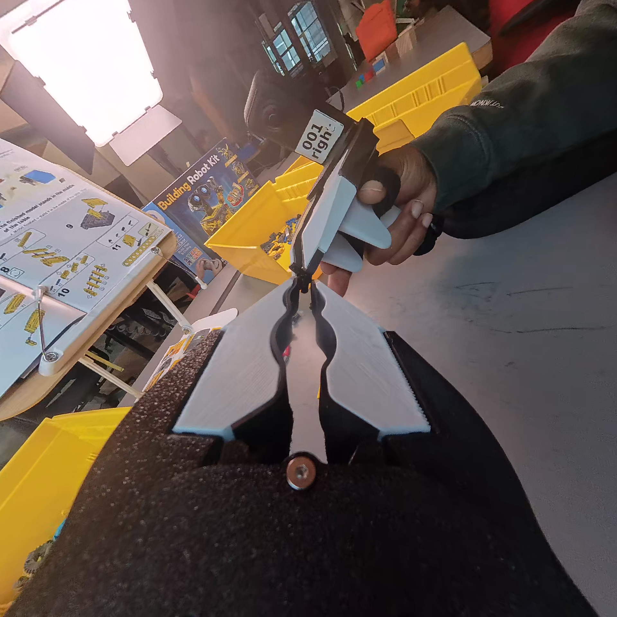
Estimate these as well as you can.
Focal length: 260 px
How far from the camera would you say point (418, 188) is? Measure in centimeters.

21.4 centimeters.

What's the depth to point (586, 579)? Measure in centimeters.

11.0 centimeters.

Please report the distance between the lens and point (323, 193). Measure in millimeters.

169 millimeters.

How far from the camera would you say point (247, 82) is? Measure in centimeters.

278.0 centimeters.

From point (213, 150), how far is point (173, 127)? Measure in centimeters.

10.8 centimeters.

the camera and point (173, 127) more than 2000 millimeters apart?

No.

